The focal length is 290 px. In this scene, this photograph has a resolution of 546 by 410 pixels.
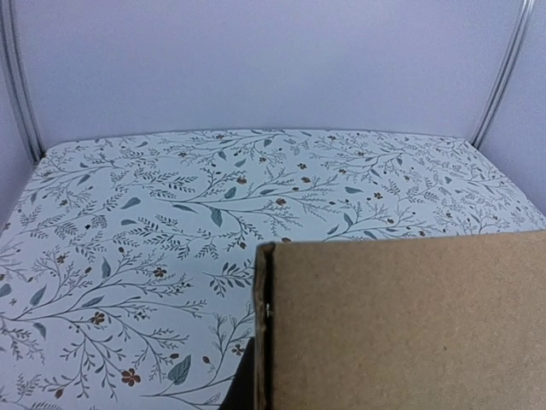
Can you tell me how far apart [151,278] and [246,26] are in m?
0.44

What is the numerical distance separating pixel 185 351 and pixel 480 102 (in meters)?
0.94

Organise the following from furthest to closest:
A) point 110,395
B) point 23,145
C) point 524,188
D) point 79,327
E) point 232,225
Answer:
point 524,188 > point 23,145 > point 232,225 > point 79,327 > point 110,395

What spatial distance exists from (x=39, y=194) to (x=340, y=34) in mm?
624

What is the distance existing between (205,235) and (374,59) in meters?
0.50

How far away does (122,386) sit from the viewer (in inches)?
8.22

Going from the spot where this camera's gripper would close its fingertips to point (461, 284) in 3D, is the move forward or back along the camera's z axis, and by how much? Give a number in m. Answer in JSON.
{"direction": "back", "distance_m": 0.028}

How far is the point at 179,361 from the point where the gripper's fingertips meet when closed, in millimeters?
199

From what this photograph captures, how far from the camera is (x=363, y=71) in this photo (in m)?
0.56

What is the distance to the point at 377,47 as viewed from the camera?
531mm

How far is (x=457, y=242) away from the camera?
0.236 ft

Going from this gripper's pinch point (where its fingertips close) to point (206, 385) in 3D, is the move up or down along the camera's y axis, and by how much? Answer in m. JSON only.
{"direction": "down", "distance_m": 0.117}

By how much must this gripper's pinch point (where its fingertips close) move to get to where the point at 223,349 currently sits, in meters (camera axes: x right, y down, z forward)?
(-0.046, 0.093, 0.164)

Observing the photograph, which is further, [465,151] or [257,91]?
[465,151]

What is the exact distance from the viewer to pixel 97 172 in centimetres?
43.5

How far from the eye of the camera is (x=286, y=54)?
20.08 inches

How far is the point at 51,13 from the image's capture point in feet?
1.11

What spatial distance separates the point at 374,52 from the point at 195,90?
38.1 centimetres

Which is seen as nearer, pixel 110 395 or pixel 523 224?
pixel 110 395

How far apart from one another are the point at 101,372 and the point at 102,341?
0.04 m

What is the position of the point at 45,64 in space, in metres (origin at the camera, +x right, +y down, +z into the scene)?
(-0.421, -0.255, 0.391)

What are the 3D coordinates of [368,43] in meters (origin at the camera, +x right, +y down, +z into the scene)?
(0.203, -0.325, 0.523)

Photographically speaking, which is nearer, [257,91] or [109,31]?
[109,31]

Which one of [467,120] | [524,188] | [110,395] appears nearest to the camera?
[110,395]

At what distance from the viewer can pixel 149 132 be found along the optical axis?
1.800 feet

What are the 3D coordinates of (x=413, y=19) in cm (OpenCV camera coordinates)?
(31.1, -39.4, 49.6)

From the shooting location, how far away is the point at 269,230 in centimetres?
38.7
